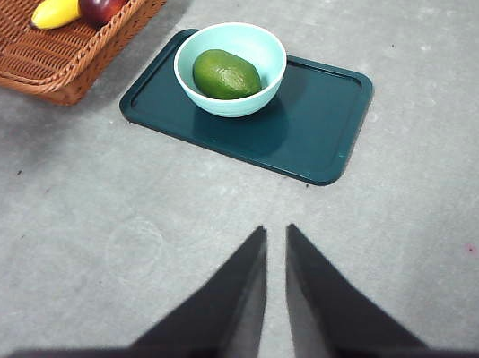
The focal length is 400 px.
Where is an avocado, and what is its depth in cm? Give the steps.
Pixel: (226, 74)
Endpoints: (193, 74), (258, 74)
Span in pixels = 258 − 193 = 65 px
True span ≈ 7.3 cm
Depth = focal length × true span ÷ span in pixels = 400 × 7.3 ÷ 65 = 44.9 cm
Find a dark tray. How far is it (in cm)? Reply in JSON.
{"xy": [303, 134], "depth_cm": 44.4}
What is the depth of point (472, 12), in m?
0.565
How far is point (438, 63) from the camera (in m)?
0.507
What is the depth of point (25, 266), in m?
0.369
